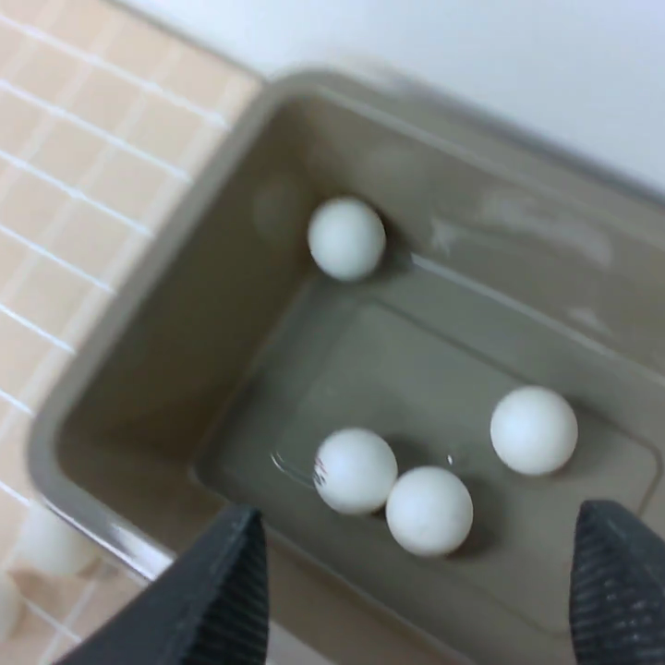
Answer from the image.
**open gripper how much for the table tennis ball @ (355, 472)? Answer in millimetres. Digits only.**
39

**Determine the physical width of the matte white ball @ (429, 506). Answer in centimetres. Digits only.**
4.0

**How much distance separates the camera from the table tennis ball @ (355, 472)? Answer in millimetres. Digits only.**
390

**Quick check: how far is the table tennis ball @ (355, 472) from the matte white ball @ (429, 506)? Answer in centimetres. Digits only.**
3.8

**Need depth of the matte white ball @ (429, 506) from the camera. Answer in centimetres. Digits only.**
37.8

